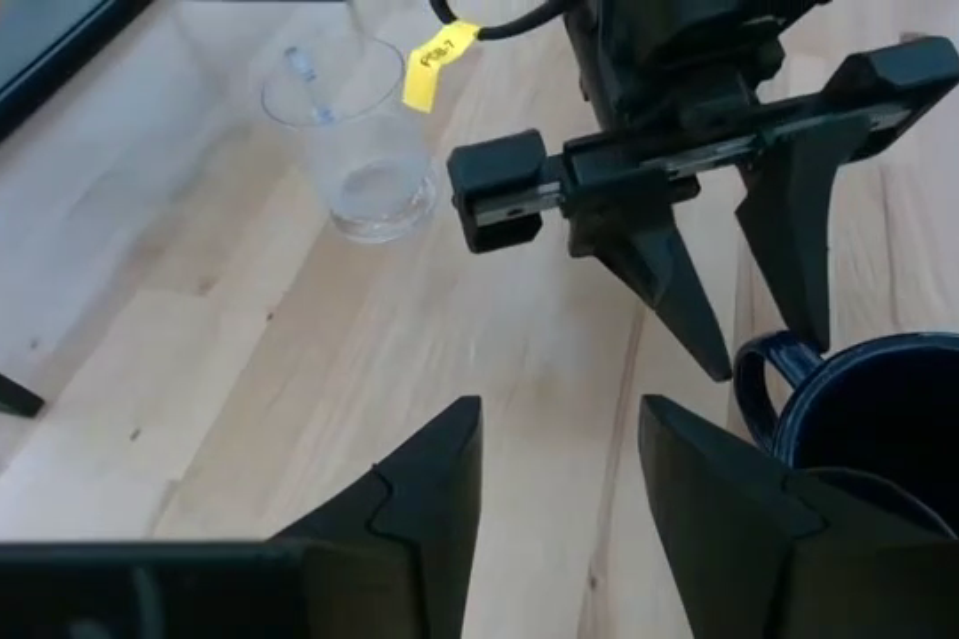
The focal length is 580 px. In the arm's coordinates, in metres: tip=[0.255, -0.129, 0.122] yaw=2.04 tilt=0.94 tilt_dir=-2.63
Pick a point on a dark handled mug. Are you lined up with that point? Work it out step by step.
Dark handled mug: pixel (935, 410)
Going straight down, the gripper lands at: (561, 570)
Gap right in the image ≈ 0.119 m
Gap up in the image ≈ 0.032 m
Image right, in the arm's axes = (cos(yaw), sin(yaw)) = (cos(2.04), sin(2.04)) = (-0.452, 0.892)
Image up, in the arm's axes = (-sin(yaw), cos(yaw)) = (-0.892, -0.452)
Move = gap right · image right + gap up · image up = 0.119 · (-0.452, 0.892) + 0.032 · (-0.892, -0.452) = (-0.082, 0.092) m
Goal = tip + move = (0.255, -0.129) + (-0.082, 0.092) = (0.173, -0.037) m
Distance to move = √((-0.082)² + 0.092²) = 0.123 m
Lined up (within 0.02 m)? 0.123 ≥ 0.02, so no
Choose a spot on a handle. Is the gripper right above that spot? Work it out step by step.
Handle: pixel (780, 348)
Going straight down, the gripper lands at: (561, 570)
Gap right in the image ≈ 0.077 m
Gap up in the image ≈ 0.056 m
Image right, in the arm's axes = (cos(yaw), sin(yaw)) = (cos(2.04), sin(2.04)) = (-0.452, 0.892)
Image up, in the arm's axes = (-sin(yaw), cos(yaw)) = (-0.892, -0.452)
Move = gap right · image right + gap up · image up = 0.077 · (-0.452, 0.892) + 0.056 · (-0.892, -0.452) = (-0.085, 0.043) m
Goal = tip + move = (0.255, -0.129) + (-0.085, 0.043) = (0.170, -0.086) m
Distance to move = √((-0.085)² + 0.043²) = 0.095 m
Lined up (within 0.02 m)? 0.095 ≥ 0.02, so no
